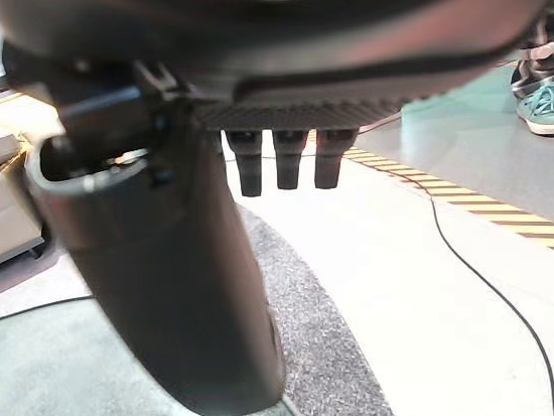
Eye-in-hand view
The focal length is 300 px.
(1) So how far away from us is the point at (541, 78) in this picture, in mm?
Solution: 924 millimeters
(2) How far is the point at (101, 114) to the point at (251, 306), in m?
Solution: 0.052 meters
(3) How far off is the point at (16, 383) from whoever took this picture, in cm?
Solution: 58.6 centimeters
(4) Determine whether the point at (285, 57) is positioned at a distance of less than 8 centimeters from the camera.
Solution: Yes
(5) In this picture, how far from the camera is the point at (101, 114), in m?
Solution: 0.050 meters
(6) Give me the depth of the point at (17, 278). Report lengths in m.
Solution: 1.008 meters
